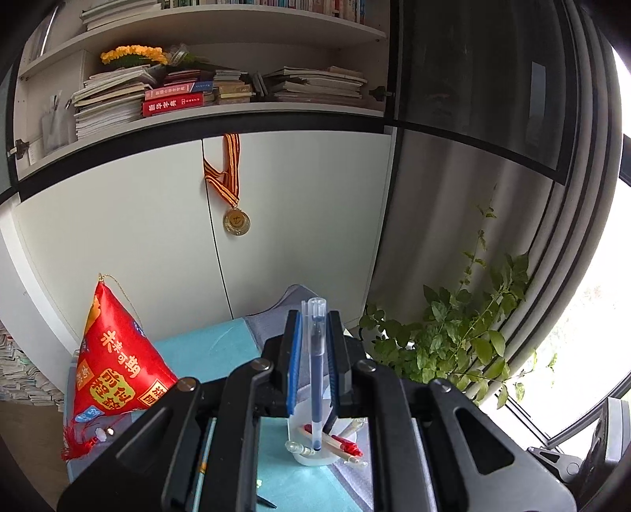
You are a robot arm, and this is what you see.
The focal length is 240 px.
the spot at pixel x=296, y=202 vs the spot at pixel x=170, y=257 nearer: The spot at pixel x=170, y=257
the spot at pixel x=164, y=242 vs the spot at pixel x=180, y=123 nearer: The spot at pixel x=180, y=123
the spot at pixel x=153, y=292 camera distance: 50.1 centimetres
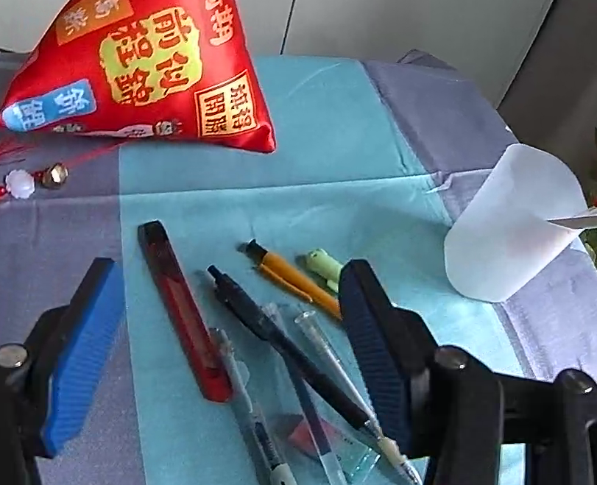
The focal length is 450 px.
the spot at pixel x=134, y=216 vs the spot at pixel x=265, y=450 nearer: The spot at pixel x=265, y=450
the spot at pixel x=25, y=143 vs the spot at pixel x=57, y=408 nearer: The spot at pixel x=57, y=408
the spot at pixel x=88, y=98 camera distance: 23.4 centimetres
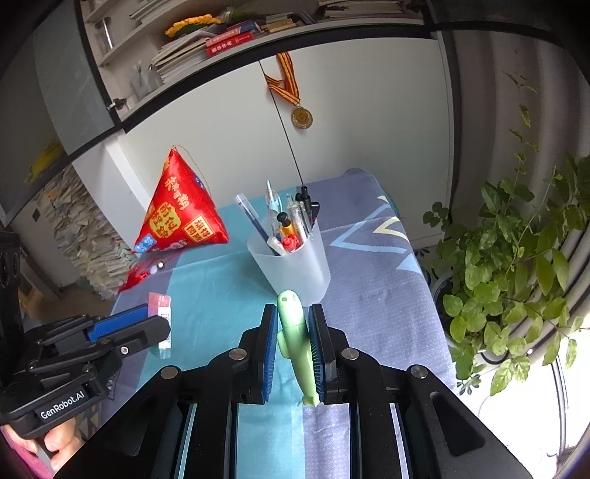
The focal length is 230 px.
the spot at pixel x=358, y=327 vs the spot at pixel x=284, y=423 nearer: The spot at pixel x=284, y=423
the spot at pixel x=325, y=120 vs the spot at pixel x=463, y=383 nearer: The spot at pixel x=463, y=383
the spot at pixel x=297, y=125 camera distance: 54.8 centimetres
